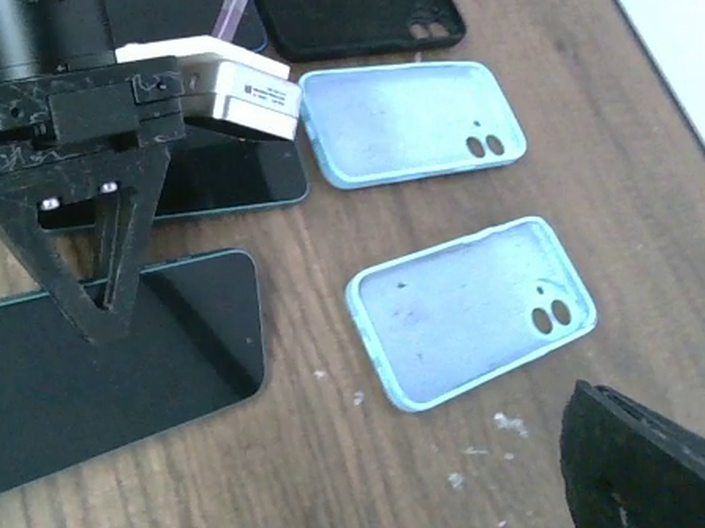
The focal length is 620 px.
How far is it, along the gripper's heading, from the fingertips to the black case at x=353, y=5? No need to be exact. 36 cm
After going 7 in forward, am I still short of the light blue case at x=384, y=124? Yes
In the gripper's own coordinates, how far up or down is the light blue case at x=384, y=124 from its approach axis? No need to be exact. Down by 5 cm
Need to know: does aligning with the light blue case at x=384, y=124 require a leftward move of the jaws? No
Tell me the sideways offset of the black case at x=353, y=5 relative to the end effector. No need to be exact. Right by 5 cm
